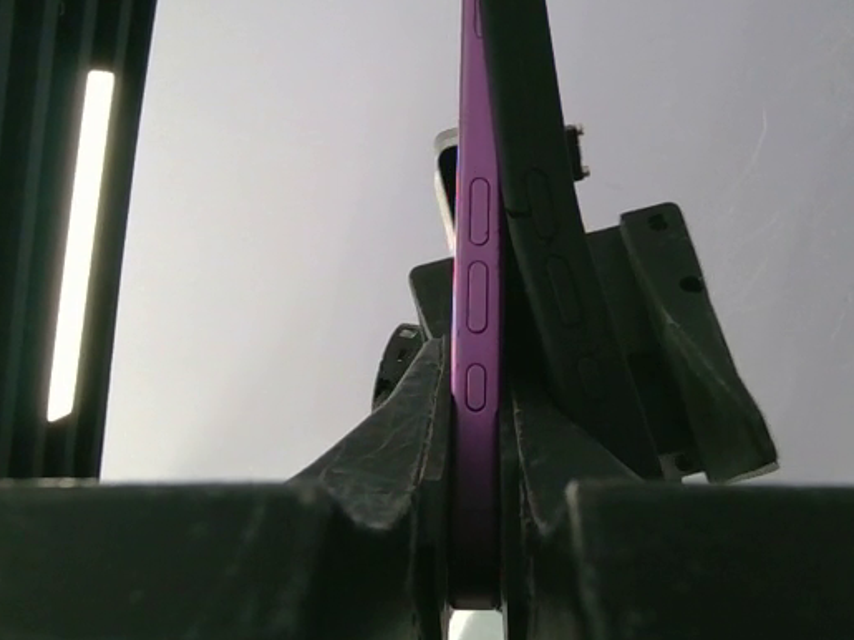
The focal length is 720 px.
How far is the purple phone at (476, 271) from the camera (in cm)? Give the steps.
Physical size: about 9.4 cm
Endpoints: (473, 607), (479, 4)
Size in pixels = sqrt((479 - 473)^2 + (607 - 4)^2) = 603 px
Depth = focal length * physical size / size in pixels = 720 * 9.4 / 603 = 11.2 cm
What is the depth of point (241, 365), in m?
0.806
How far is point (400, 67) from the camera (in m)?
0.711
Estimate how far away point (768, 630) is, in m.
0.030
